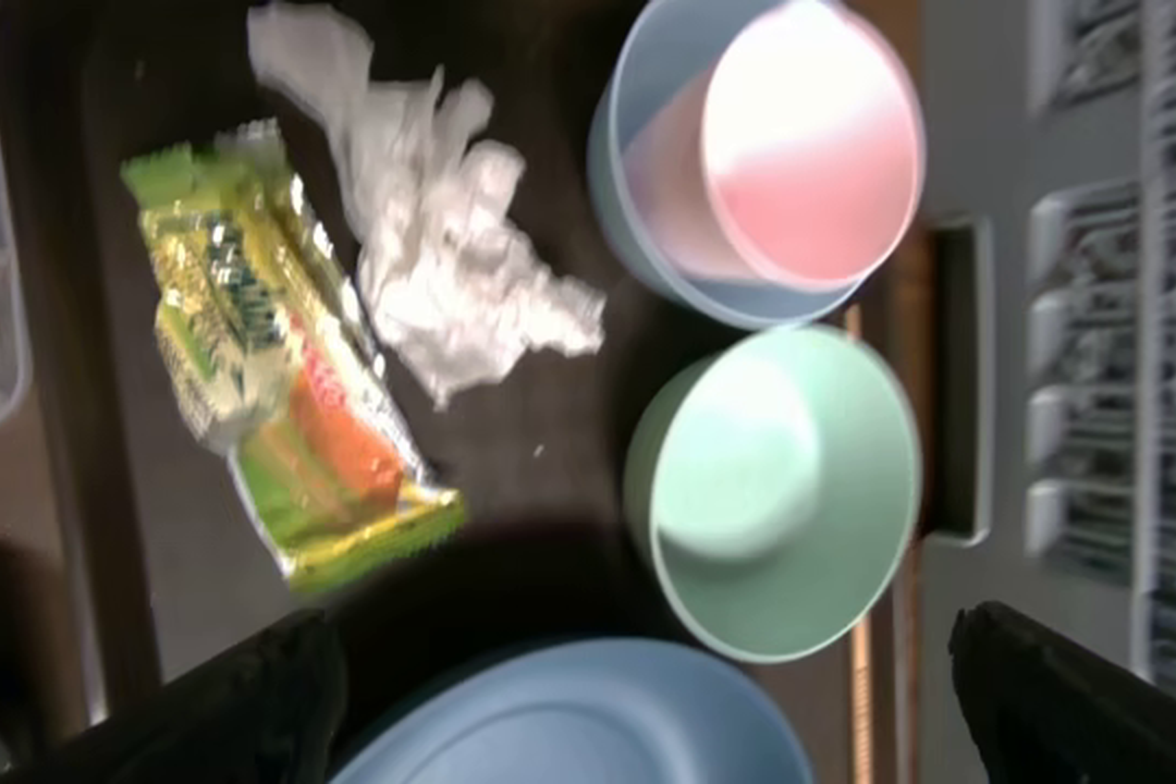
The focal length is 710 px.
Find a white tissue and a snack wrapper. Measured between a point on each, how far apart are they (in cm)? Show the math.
White tissue: pixel (467, 297), depth ≈ 22.1 cm
Snack wrapper: pixel (268, 349), depth ≈ 20.8 cm
Difference in the image plane ≈ 5.8 cm
Depth difference = 22.1 - 20.8 = 1.3 cm
Total distance = √(difference in the image plane² + depth difference²) = √(5.8² + 1.3²) = 5.9 cm
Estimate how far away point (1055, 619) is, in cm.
29.8
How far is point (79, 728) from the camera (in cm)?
19.9
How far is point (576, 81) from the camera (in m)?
0.26
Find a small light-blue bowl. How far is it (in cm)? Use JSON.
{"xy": [684, 31], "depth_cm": 22.0}
